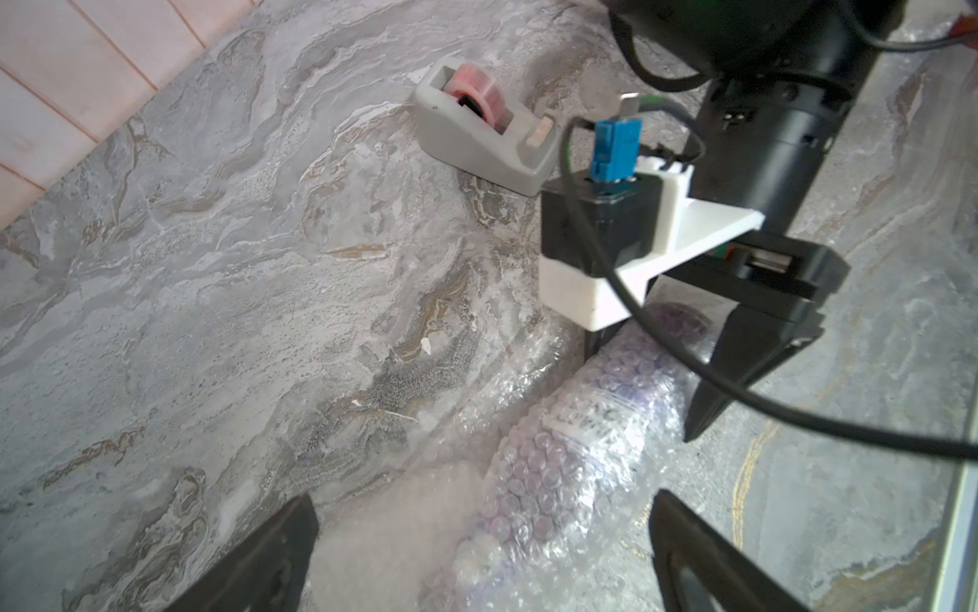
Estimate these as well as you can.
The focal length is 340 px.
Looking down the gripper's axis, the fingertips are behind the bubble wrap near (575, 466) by 0.060 metres.
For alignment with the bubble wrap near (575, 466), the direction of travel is right.
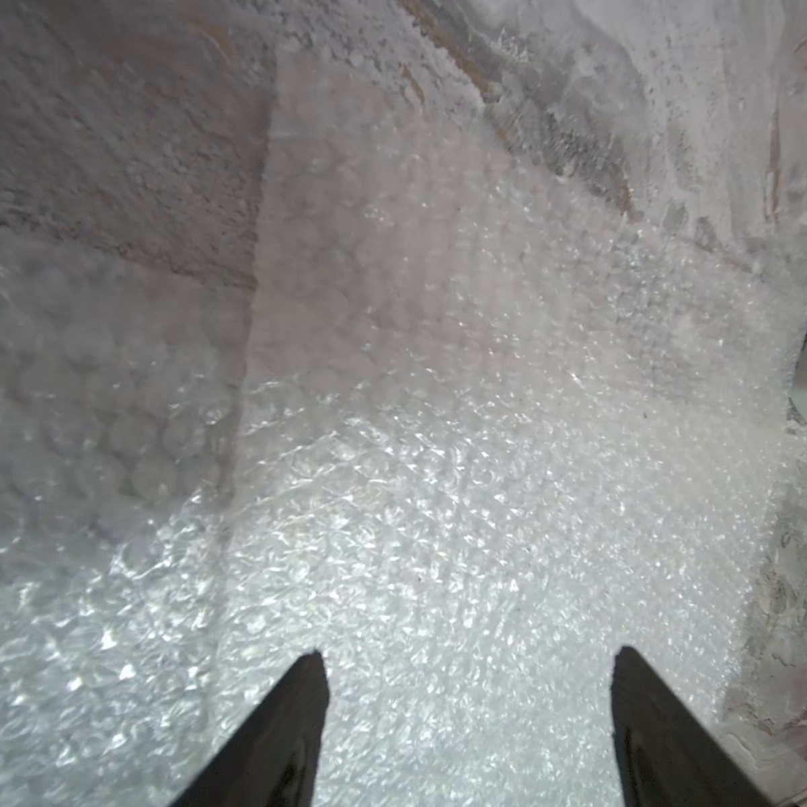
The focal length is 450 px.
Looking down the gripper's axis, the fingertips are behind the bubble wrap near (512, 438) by 0.087 metres.
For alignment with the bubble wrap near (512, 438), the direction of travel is right.
